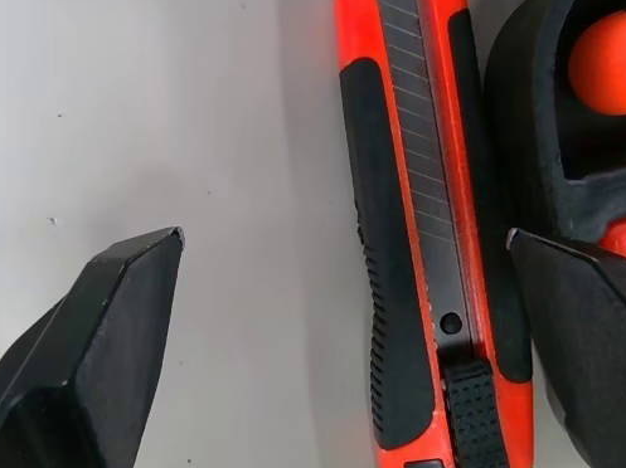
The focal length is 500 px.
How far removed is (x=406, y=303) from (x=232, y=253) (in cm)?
4.1

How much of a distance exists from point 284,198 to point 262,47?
35 mm

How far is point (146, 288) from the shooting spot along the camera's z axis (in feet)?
0.272

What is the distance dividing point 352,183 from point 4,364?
8.0 centimetres

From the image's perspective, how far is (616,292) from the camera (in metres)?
0.071

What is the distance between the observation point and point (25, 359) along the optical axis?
63 mm

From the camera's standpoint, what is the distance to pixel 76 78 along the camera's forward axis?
108mm

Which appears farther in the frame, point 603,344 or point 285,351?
point 285,351

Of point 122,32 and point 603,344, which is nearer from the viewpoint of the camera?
point 603,344

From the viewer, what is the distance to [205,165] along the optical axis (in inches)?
4.42

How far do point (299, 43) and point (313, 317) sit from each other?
6.5 centimetres

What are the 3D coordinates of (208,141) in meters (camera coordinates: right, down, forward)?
(-0.024, -0.021, 0.112)

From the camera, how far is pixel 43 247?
111 mm

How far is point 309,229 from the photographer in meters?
0.117

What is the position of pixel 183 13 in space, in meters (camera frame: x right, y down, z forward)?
(-0.029, -0.050, 0.109)

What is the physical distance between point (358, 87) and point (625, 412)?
76mm

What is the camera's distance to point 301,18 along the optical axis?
0.369ft

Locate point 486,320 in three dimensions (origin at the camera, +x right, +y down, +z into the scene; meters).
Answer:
(0.040, 0.020, 0.114)

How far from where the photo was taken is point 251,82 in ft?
0.366

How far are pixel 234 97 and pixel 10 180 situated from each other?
53 millimetres

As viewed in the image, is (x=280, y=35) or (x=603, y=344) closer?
(x=603, y=344)
